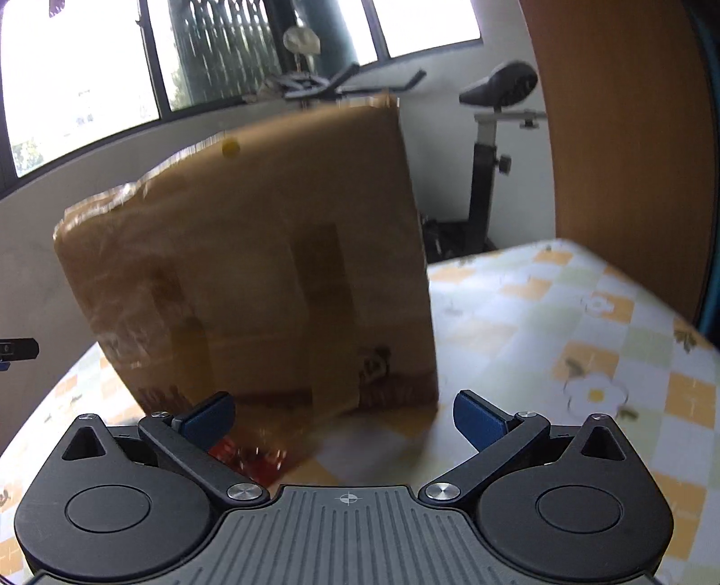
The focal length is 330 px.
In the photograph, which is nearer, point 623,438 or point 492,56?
point 623,438

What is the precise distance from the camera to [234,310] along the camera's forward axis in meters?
0.214

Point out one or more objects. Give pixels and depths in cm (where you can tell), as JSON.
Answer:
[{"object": "box", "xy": [270, 252], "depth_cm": 19.3}, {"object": "wooden panel", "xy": [621, 149]}]

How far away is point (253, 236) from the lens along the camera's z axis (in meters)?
0.187

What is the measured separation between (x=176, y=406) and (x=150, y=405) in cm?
3.5

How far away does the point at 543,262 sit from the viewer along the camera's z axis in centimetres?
41.1

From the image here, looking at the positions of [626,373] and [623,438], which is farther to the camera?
[626,373]

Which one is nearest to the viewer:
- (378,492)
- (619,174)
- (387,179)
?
(378,492)

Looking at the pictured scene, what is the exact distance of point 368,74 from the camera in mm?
1124

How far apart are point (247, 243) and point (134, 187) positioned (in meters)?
0.088

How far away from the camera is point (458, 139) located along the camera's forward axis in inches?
41.24

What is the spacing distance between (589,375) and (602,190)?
373 mm

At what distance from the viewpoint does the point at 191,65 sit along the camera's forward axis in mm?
1147

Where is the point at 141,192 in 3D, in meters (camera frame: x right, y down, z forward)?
(-0.127, -0.076, 0.170)

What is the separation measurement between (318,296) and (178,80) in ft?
5.209

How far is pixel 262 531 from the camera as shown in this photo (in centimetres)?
4.7

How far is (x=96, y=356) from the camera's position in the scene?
49.1cm

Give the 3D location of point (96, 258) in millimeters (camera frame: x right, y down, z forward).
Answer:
(-187, -42, 198)
